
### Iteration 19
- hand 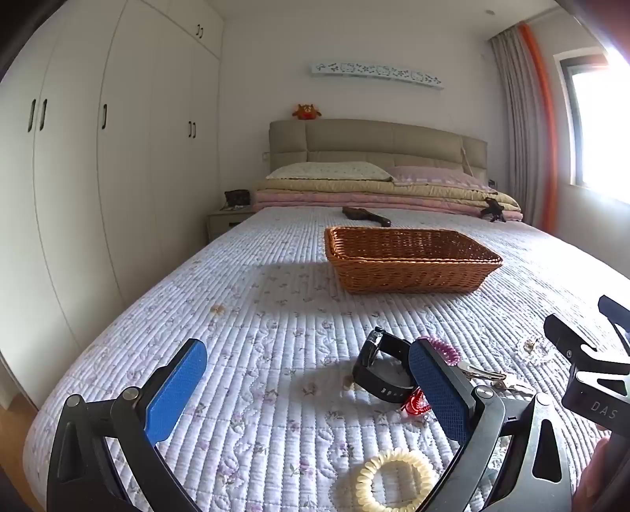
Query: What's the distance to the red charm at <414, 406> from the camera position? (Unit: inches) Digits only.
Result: 6.2
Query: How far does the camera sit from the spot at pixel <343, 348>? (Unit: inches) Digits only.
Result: 9.4

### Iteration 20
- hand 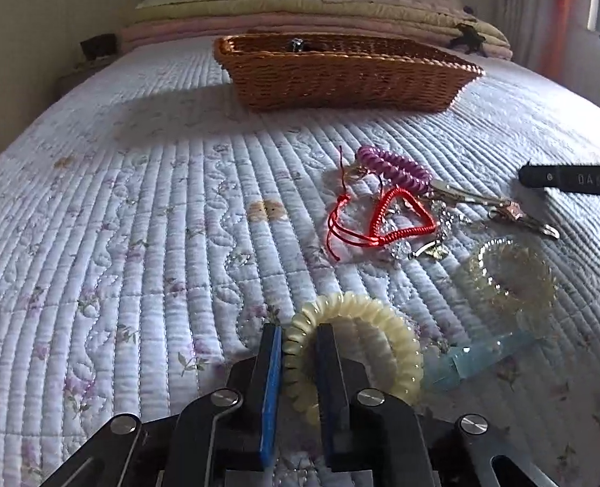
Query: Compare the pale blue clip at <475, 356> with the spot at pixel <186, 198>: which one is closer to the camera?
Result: pale blue clip at <475, 356>
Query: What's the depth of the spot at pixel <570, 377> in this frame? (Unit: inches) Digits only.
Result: 4.1
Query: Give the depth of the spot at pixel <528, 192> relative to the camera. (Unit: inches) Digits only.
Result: 8.4

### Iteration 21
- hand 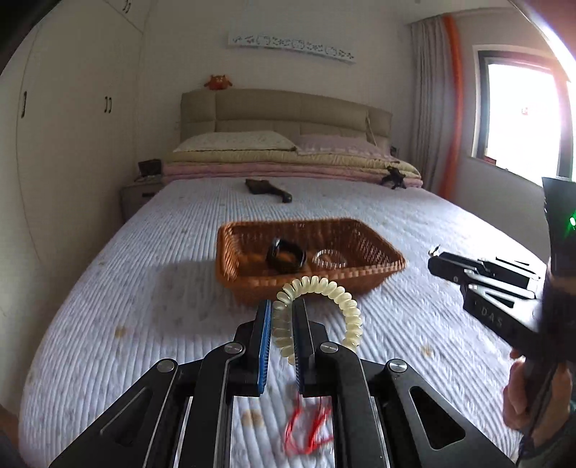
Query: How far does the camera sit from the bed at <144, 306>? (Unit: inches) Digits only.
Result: 10.9
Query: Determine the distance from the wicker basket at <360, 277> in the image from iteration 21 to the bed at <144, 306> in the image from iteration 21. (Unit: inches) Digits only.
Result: 12.5

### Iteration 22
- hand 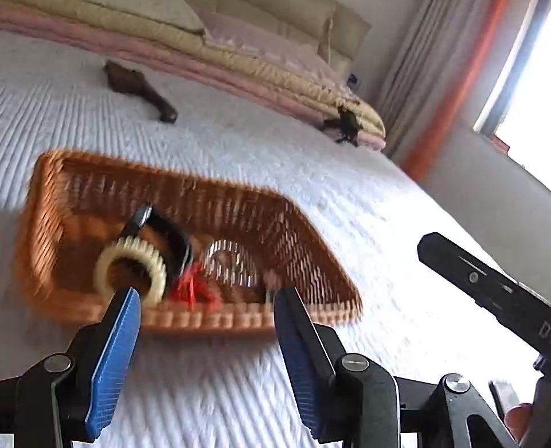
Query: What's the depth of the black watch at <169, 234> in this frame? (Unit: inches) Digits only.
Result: 11.5
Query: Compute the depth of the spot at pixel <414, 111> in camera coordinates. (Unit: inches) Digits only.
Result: 82.2
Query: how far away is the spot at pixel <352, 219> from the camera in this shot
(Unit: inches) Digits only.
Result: 27.0
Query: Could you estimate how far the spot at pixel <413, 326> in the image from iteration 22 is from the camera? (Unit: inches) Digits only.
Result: 18.4
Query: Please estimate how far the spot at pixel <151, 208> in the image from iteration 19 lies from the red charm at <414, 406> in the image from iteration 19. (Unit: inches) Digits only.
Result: 56.1
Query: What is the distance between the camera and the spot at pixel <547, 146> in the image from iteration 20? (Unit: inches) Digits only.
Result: 11.9
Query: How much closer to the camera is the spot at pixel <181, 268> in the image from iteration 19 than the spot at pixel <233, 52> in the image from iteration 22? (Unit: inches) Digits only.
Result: 25.8
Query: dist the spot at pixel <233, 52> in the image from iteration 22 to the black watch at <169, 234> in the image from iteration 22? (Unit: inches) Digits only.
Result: 40.0
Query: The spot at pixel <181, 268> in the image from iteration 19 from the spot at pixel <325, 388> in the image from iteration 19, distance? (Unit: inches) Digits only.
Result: 15.9
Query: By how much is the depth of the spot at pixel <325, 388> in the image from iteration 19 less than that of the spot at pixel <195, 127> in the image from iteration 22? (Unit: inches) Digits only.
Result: 19.6
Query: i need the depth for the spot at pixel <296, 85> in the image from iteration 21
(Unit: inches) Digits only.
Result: 61.2
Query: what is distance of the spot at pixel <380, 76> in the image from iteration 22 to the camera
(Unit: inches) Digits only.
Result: 90.0
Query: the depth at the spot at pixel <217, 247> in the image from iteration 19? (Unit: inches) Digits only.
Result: 22.9
